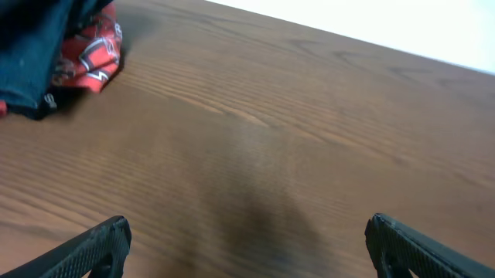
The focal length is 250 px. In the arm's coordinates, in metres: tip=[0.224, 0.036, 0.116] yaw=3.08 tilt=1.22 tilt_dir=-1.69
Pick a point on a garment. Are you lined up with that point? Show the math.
Garment: at (42, 62)
Spot straight below the gripper: below the picture
Offset right in the picture ≈ -0.191 m
Offset up in the picture ≈ 0.173 m
Picture right, in the arm's axes = (cos(yaw), sin(yaw)) = (cos(3.08), sin(3.08)) = (-0.998, 0.062)
Picture up, in the arm's axes = (-sin(yaw), cos(yaw)) = (-0.062, -0.998)
Move = offset right × picture right + offset up × picture up = -0.191 × (-0.998, 0.062) + 0.173 × (-0.062, -0.998) = (0.180, -0.184) m
New position = tip + move = (0.224, 0.036) + (0.180, -0.184) = (0.404, -0.148) m
Length of the move = √(0.180² + (-0.184)²) = 0.257 m
Lined up (within 0.02 m)? 0.257 ≥ 0.02, so no
